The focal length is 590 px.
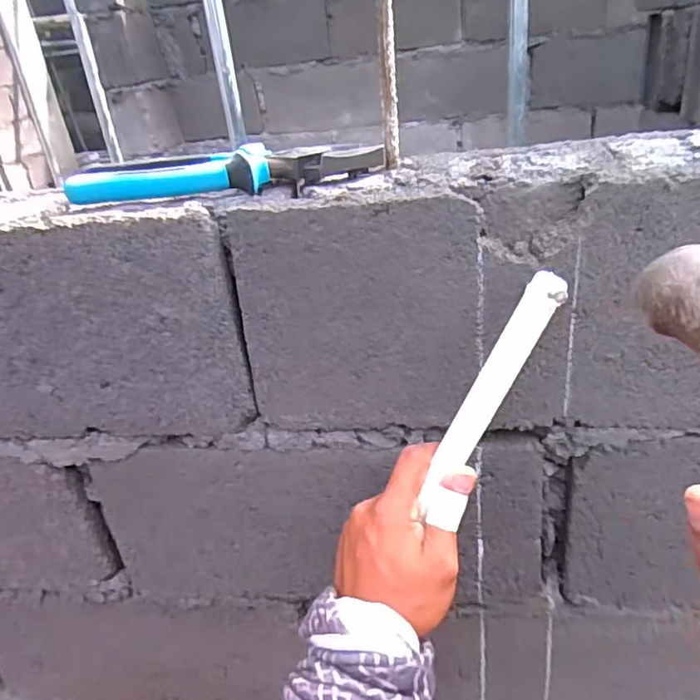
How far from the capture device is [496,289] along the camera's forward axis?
40.8 centimetres

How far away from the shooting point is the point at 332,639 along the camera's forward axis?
373mm

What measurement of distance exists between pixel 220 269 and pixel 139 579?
36.5 cm

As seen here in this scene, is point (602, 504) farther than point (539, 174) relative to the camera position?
Yes

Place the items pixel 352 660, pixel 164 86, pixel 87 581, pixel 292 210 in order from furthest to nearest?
pixel 164 86 > pixel 87 581 > pixel 292 210 > pixel 352 660

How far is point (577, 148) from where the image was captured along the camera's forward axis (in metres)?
0.439

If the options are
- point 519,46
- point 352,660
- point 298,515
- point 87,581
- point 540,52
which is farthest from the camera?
point 540,52

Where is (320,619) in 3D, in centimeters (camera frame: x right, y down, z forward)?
(-1.9, 17.3, 37.9)

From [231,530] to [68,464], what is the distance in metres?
0.160

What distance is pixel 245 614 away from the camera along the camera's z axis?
0.611 meters

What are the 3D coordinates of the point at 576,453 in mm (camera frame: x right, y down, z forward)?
(183, 83, 478)

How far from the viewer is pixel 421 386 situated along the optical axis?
0.454m

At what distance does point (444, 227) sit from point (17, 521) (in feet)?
1.643

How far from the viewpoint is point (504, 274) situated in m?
0.402

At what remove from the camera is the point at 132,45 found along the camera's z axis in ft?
5.896

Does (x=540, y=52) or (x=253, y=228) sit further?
(x=540, y=52)

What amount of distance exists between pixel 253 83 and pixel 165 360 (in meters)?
1.732

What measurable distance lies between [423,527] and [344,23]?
175.8cm

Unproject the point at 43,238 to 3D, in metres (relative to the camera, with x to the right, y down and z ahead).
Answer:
(-0.223, -0.081, 0.432)

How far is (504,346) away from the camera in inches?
15.09

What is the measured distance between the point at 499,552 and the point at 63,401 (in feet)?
1.318

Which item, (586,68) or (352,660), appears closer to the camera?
(352,660)

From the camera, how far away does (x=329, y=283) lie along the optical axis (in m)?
0.421
